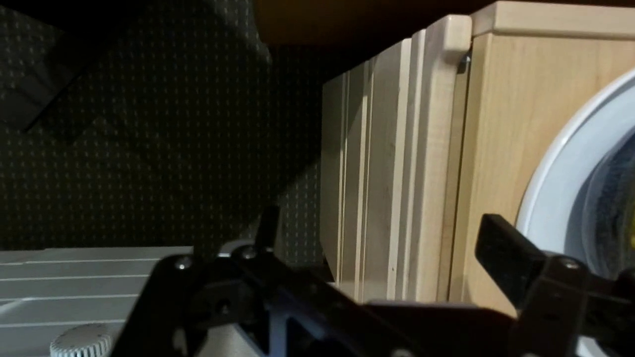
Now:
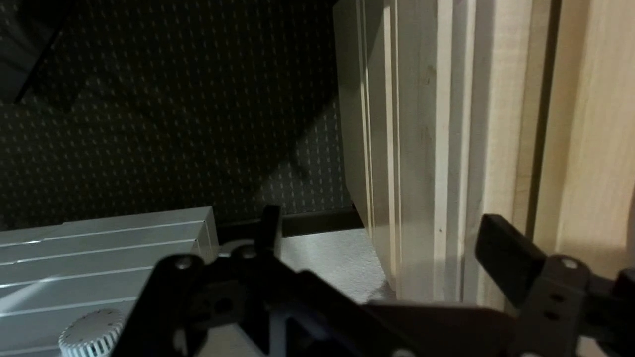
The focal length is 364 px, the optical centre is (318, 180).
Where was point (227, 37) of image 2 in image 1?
[229, 98]
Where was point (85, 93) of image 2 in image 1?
[89, 130]
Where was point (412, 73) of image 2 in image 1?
[379, 147]
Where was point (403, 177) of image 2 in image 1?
[369, 227]
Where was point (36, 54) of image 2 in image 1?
[54, 92]
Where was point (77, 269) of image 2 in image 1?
[59, 292]
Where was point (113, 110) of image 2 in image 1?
[113, 149]
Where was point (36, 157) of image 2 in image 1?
[28, 184]
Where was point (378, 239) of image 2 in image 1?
[345, 286]
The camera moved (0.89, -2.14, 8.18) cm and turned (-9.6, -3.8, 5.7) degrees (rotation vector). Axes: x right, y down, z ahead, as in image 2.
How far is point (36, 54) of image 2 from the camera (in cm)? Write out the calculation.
Same point in image 1: (54, 92)
Lens distortion: small
Corrected for the turn = (54, 92) rotated by (9.6, 3.8, -5.7) degrees = (67, 56)
Parallax in x = 67 - 36 = 31 px
Pixels from centre = 67 - 318 = -251 px
Depth = (focal length * move right - pixels from centre * move ahead) / parallax = (364 * 0.89 - (-251) * 8.18) / 31 = (323.96 - (-2053.18)) / 31 = 2377.14 / 31 = 76.7 cm
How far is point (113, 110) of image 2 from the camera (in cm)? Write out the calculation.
Same point in image 1: (113, 149)
Lens distortion: small
Corrected for the turn = (113, 149) rotated by (9.6, 3.8, -5.7) degrees = (134, 108)
Parallax in x = 134 - 113 = 21 px
Pixels from centre = 134 - 318 = -184 px
Depth = (focal length * move right - pixels from centre * move ahead) / parallax = (364 * 0.89 - (-184) * 8.18) / 21 = (323.96 - (-1505.12)) / 21 = 1829.08 / 21 = 87.1 cm
